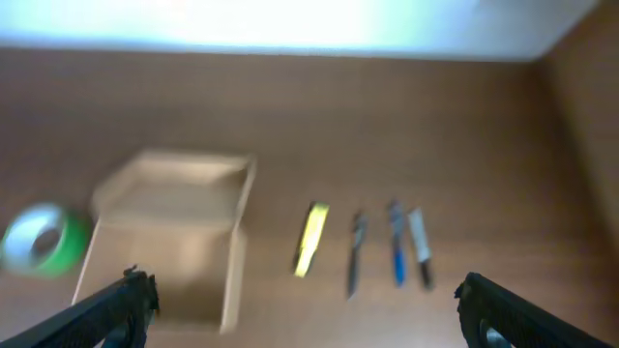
Looking down the gripper's axis, how far ahead of the tips is the box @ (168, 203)? Roughly is fine.
around 344 mm
Left or right: which way must the jaws travel to line up with the box?
left
